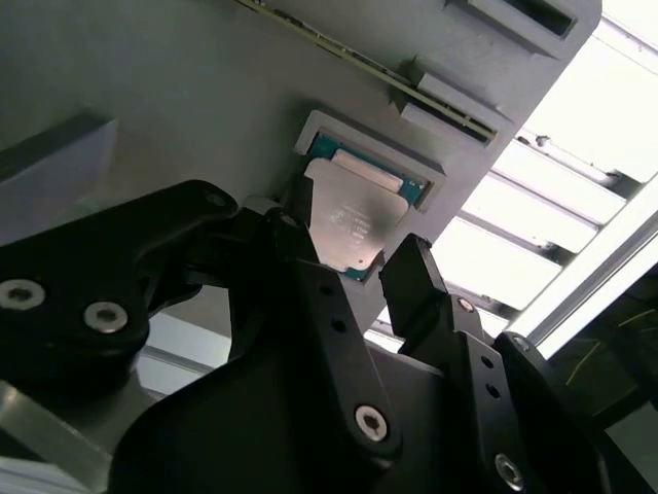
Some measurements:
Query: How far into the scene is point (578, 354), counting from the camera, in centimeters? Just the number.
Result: 134.4
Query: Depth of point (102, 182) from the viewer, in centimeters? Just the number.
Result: 17.5
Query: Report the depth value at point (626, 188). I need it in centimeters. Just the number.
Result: 17.5
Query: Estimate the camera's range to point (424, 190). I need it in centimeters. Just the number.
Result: 15.9
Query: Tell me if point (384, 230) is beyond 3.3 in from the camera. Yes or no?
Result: yes
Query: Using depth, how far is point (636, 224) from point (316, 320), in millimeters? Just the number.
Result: 180
